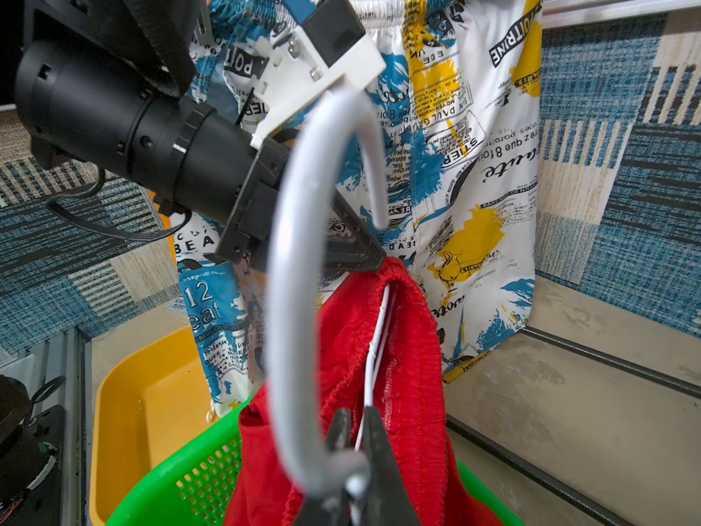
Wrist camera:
(1) Quick one: depth of pixel (572, 403)? Answer in centimetres.
Solution: 35.8cm
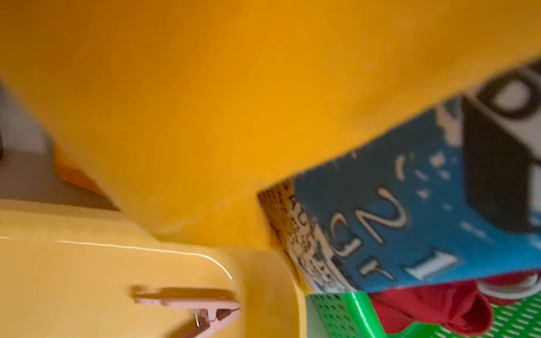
(2) Quick one: depth of pixel (186, 291)? Answer in centimetres.
Solution: 25.1cm
